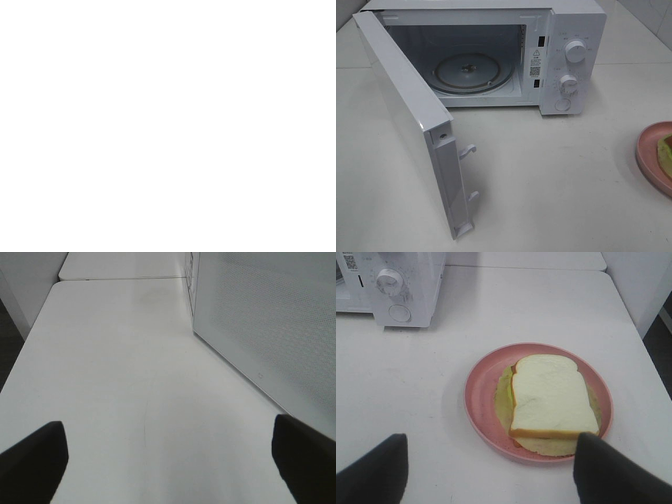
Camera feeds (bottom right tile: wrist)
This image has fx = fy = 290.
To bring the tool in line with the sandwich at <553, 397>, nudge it right.
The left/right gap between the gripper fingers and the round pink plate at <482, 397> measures 1.0 cm to the left.
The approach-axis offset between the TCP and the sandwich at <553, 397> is 24.0 cm.
